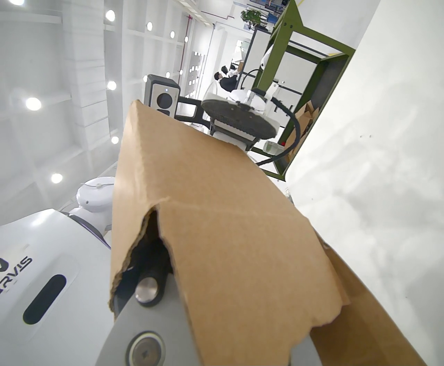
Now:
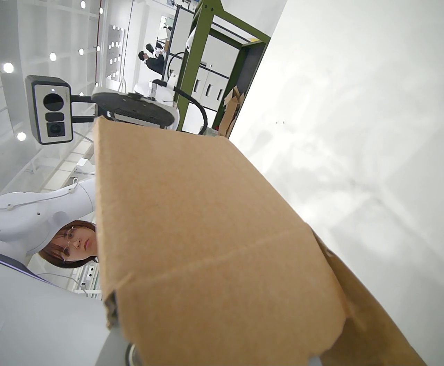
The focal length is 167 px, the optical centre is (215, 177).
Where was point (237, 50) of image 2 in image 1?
[315, 64]
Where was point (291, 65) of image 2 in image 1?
[385, 74]
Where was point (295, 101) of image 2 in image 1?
[389, 113]
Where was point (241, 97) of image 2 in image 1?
[316, 112]
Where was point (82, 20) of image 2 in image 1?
[170, 48]
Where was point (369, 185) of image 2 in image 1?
out of view
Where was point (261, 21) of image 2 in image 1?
[340, 35]
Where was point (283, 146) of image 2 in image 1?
[371, 165]
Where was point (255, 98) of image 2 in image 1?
[336, 111]
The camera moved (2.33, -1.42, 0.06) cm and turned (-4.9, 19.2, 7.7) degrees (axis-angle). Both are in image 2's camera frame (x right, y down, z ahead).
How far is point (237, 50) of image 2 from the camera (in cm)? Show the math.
In image 1: (315, 64)
Lens distortion: too large to triangulate
Depth ≈ 102.3 cm
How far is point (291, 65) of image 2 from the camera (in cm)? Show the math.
In image 1: (385, 74)
Lens distortion: too large to triangulate
Depth ≈ 35.0 cm
